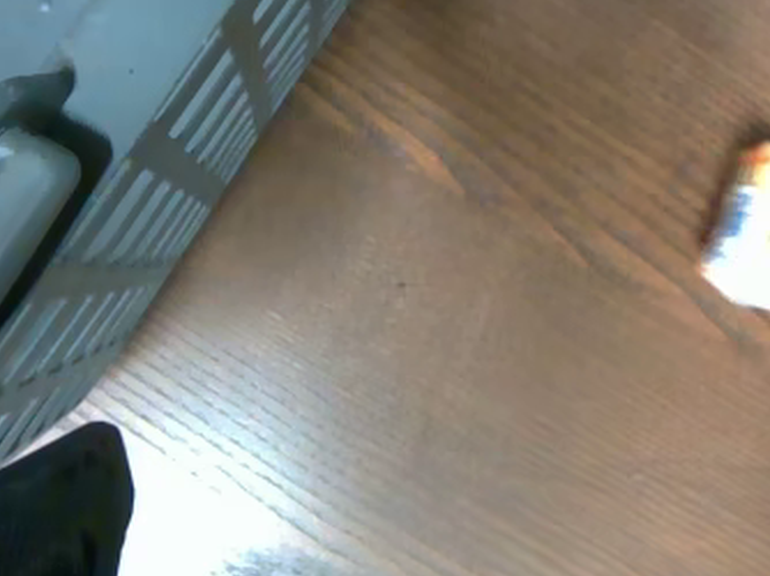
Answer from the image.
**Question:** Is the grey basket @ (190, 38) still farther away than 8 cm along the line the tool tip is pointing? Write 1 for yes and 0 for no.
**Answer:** 1

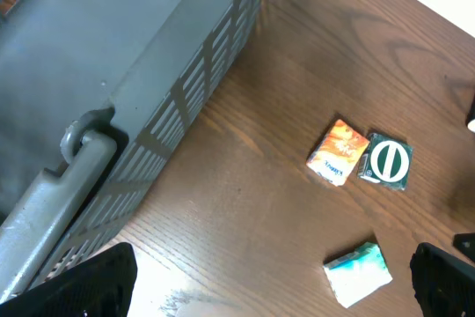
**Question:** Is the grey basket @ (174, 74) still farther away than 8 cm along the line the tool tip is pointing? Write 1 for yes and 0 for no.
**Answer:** 1

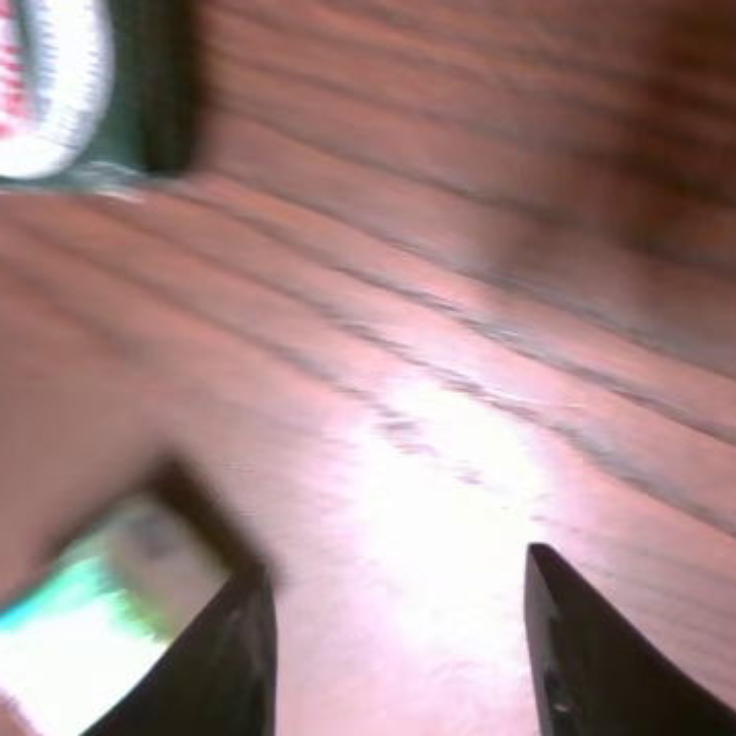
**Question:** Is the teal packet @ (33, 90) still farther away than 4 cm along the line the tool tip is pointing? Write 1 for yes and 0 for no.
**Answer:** 1

